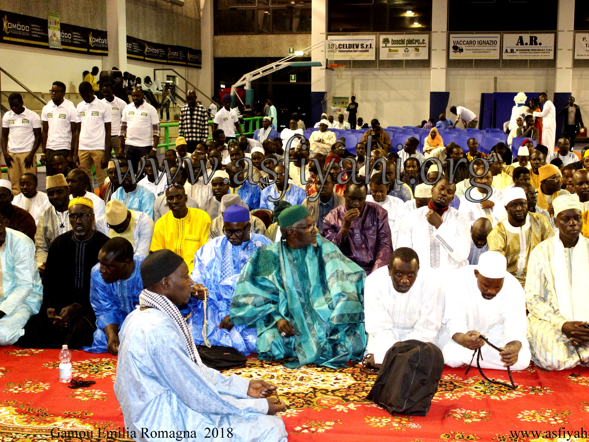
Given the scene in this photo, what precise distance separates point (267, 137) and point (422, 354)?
32.8 ft

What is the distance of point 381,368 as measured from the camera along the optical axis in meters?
3.54

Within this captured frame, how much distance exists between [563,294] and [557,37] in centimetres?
2044

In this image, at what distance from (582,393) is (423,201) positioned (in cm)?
245

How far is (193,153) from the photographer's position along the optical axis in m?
8.16

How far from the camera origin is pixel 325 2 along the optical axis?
74.7 feet

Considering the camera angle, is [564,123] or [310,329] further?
[564,123]

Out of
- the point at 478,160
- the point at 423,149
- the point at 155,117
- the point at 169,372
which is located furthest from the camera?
the point at 423,149

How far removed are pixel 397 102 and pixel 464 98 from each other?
8.24 feet

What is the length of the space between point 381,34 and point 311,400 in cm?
2107

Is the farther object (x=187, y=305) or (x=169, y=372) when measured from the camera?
(x=187, y=305)

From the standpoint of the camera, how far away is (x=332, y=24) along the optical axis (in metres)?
23.0

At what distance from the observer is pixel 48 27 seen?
1513 centimetres

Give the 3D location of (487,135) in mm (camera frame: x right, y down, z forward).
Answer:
(4669, -2070, 14742)

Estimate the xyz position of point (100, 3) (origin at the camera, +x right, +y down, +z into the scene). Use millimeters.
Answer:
(-5486, -6145, 17243)

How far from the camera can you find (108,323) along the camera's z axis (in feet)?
14.5

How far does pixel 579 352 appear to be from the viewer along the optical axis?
4.01 metres

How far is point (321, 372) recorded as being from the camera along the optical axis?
4.02m

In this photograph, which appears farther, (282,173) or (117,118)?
(117,118)

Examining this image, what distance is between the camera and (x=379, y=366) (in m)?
3.93

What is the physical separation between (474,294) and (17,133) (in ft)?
22.8

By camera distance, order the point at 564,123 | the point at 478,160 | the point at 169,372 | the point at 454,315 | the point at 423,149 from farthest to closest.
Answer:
the point at 564,123, the point at 423,149, the point at 478,160, the point at 454,315, the point at 169,372

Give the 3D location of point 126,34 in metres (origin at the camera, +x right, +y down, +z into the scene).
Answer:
(-4.98, -5.52, 18.07)
